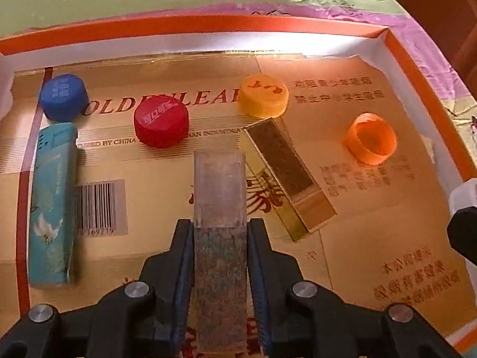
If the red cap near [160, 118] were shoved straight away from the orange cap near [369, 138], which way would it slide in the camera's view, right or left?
left
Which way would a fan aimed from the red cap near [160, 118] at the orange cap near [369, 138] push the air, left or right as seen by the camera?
right
